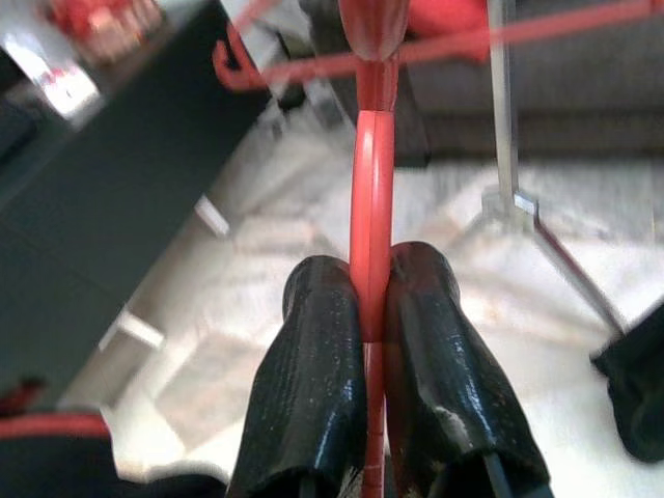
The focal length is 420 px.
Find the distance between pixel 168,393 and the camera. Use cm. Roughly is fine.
104
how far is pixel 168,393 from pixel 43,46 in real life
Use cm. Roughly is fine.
94
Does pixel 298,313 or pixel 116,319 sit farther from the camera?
pixel 116,319
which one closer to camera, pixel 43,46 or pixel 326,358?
pixel 326,358
